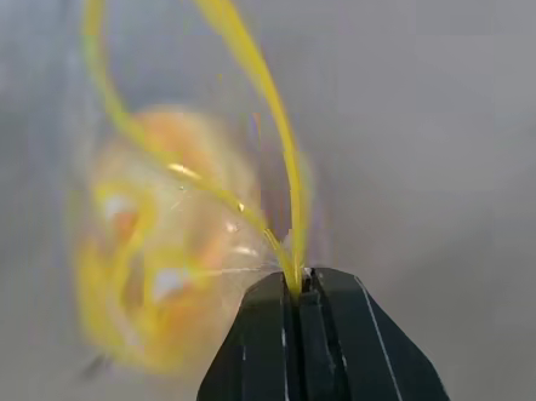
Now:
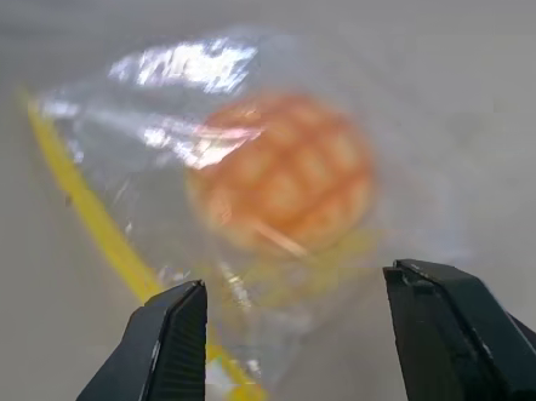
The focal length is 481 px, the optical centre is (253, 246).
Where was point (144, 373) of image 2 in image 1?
on the gripper
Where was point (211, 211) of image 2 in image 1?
hidden
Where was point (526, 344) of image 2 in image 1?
on the gripper
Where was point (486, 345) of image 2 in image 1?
on the gripper
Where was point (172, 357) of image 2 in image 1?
on the gripper
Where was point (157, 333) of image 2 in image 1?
on the gripper
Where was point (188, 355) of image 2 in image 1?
on the gripper
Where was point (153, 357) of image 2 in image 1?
on the gripper
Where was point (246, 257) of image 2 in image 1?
out of view
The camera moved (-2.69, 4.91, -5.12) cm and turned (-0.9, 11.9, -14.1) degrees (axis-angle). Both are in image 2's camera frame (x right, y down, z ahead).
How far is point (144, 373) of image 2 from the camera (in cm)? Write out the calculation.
In image 1: it moves with the camera, so can't triangulate
Depth ≈ 6.6 cm
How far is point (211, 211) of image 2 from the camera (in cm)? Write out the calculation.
In image 1: hidden, so can't triangulate
Depth ≈ 23.1 cm
